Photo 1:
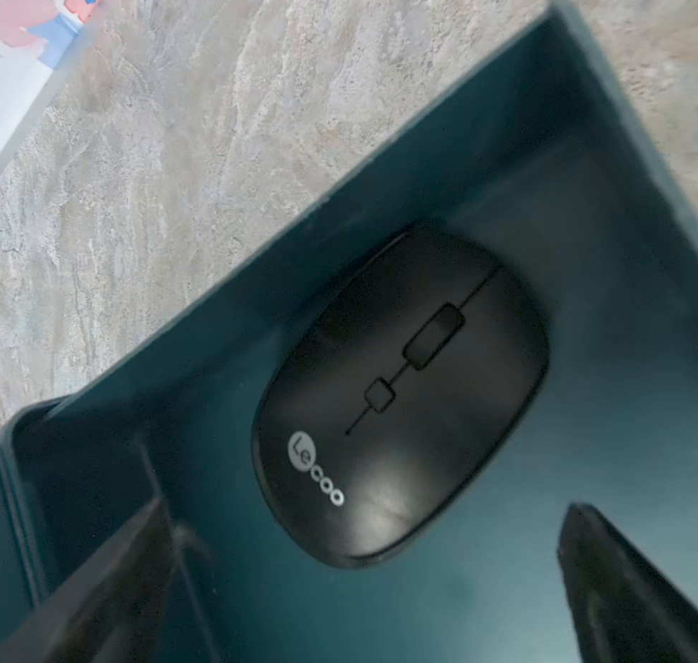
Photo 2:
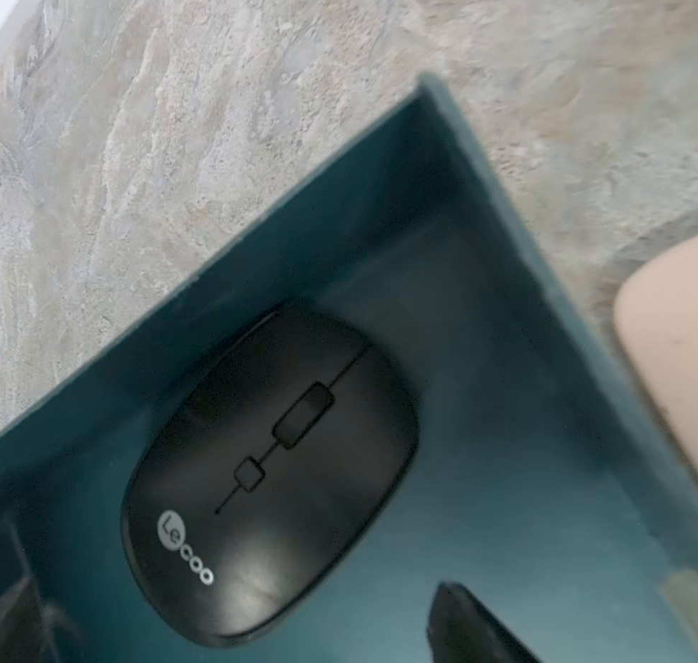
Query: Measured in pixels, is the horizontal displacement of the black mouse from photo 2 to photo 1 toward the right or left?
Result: right
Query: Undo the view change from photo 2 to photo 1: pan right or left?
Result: right
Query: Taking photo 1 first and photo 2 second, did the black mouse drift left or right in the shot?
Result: left
